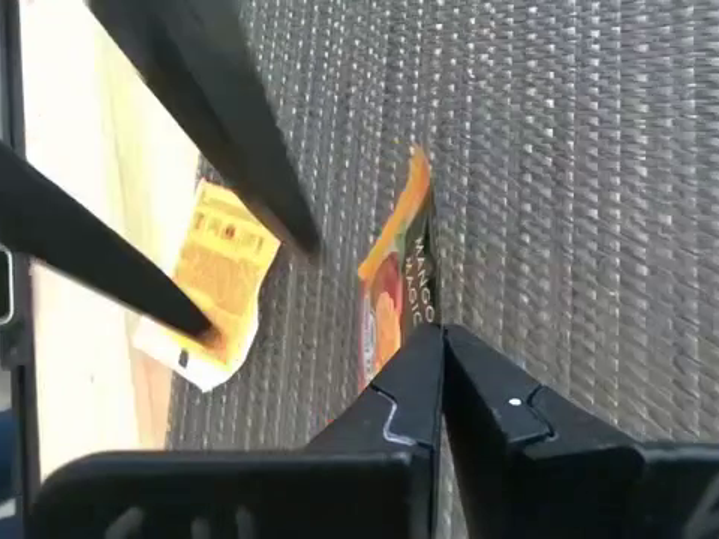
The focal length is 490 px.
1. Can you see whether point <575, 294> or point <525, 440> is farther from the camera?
point <575, 294>
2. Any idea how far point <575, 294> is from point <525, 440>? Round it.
0.11 metres
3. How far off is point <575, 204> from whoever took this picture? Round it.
0.16 metres
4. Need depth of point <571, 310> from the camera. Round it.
0.15 metres
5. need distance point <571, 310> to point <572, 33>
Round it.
0.10 metres
